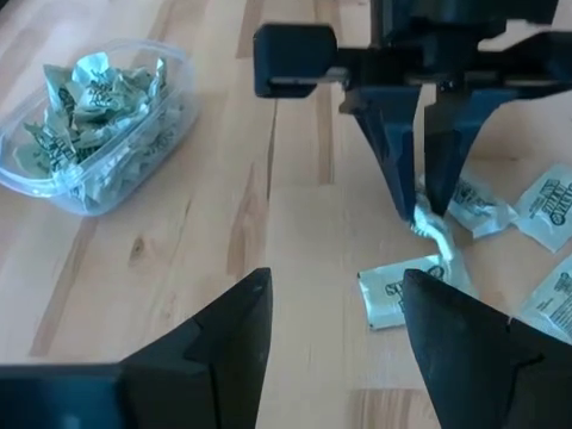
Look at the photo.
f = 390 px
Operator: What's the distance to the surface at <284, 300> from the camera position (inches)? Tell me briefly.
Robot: Measured from the camera, the surface at <284, 300> is 8.4in away.
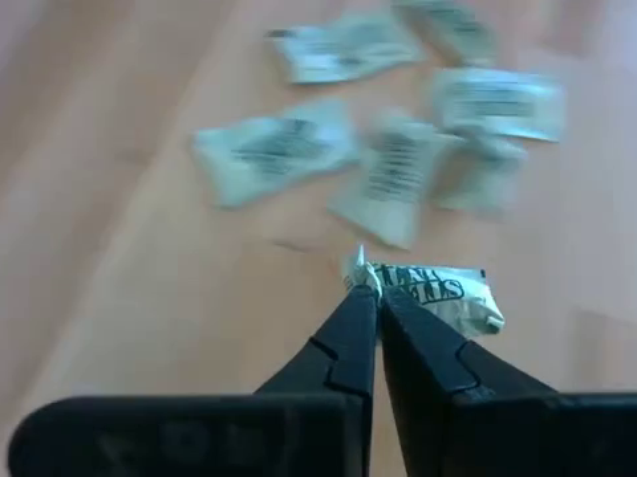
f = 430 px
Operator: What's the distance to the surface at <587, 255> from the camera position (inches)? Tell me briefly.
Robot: Measured from the camera, the surface at <587, 255> is 6.8in away.
